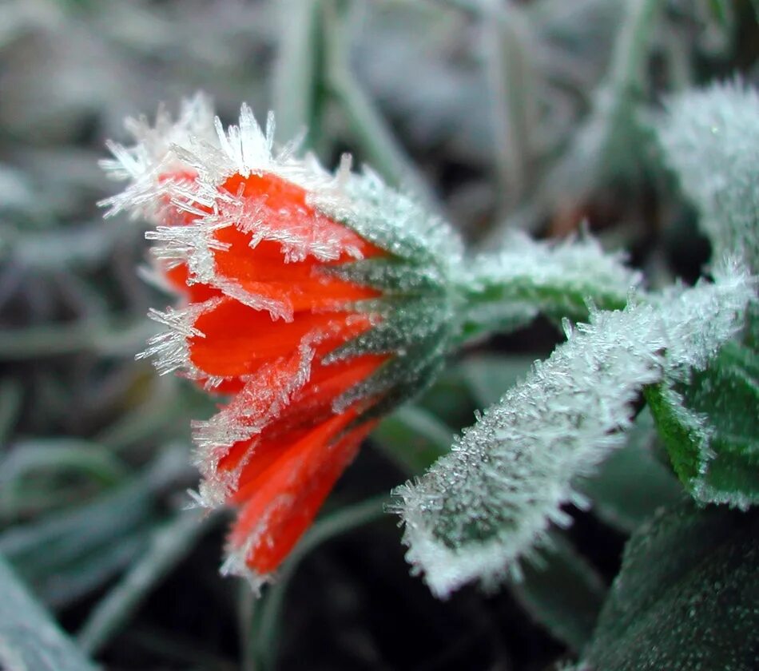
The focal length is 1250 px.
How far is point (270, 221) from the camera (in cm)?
11.5
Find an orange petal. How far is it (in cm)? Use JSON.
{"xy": [260, 335], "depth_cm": 11.6}
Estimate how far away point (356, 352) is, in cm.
12.2
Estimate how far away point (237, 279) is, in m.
0.113
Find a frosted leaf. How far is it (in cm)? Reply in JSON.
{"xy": [554, 434], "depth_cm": 10.2}
